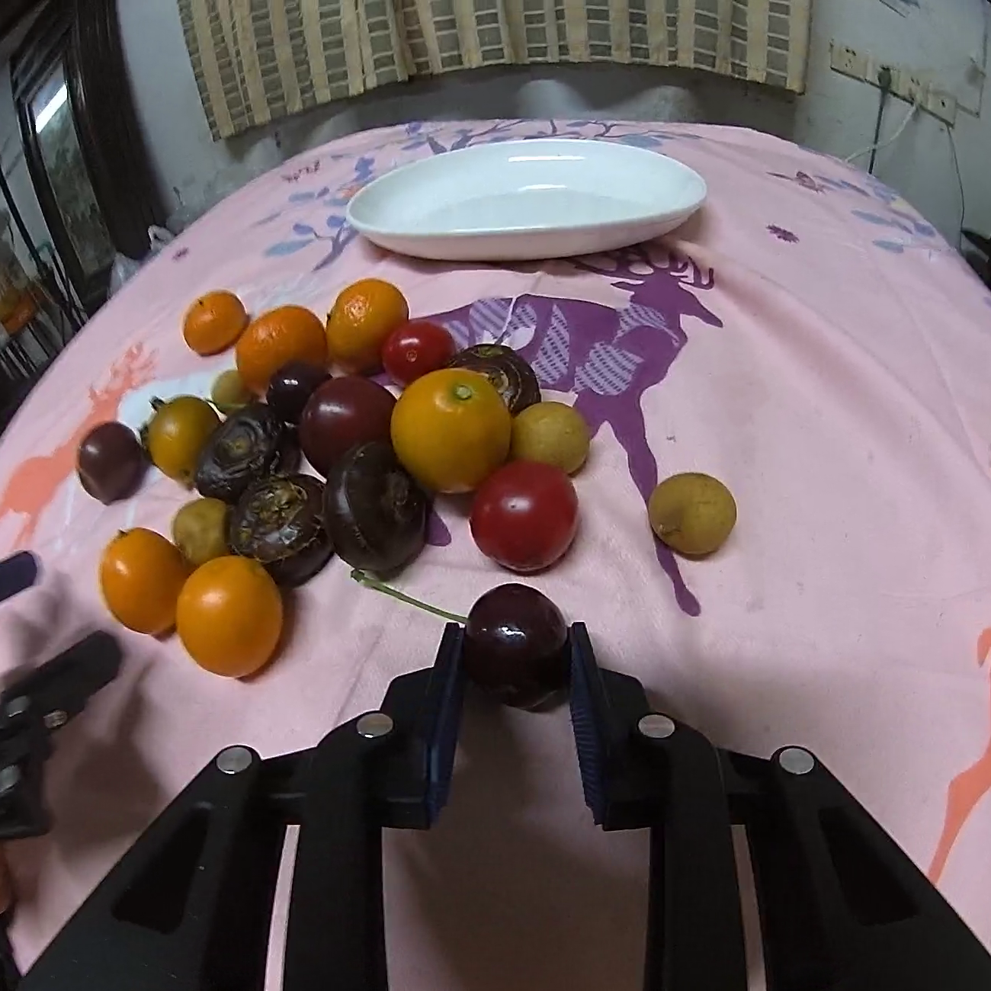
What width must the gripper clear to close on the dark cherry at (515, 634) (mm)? 25 millimeters
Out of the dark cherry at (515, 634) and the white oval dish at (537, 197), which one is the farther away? The white oval dish
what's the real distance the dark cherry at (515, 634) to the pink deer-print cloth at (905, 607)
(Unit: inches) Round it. 5 inches
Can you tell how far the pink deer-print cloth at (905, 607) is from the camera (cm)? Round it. 12 centimeters
